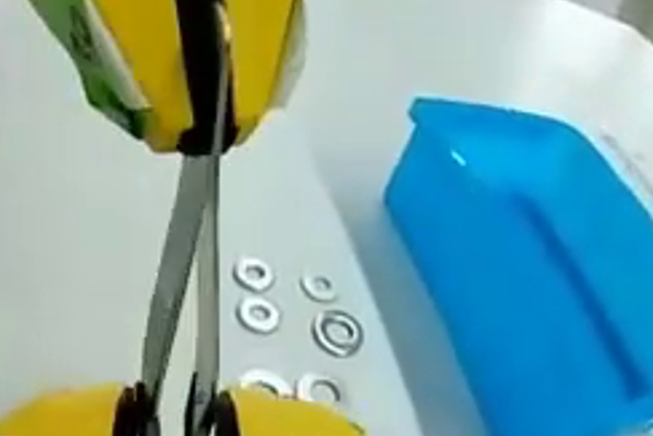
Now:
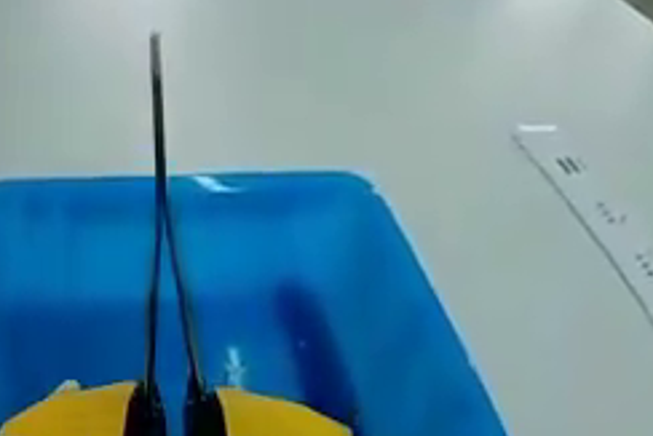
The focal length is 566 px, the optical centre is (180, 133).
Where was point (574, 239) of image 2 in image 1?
[652, 203]
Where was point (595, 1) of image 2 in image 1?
[631, 47]
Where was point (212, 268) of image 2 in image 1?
[495, 176]
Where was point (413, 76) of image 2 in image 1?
[538, 88]
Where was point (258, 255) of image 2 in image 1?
[517, 170]
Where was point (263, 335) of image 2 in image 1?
[518, 221]
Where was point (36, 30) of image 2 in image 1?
hidden
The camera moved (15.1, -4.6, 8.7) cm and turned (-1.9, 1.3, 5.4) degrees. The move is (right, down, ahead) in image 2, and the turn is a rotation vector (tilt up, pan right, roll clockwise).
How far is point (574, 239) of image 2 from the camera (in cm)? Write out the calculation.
In image 1: (652, 203)
Lens distortion: too large to triangulate
Depth by eye ≈ 23.7 cm
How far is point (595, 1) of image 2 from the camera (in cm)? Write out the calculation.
In image 1: (631, 47)
Lens distortion: too large to triangulate
Depth by eye ≈ 64.0 cm
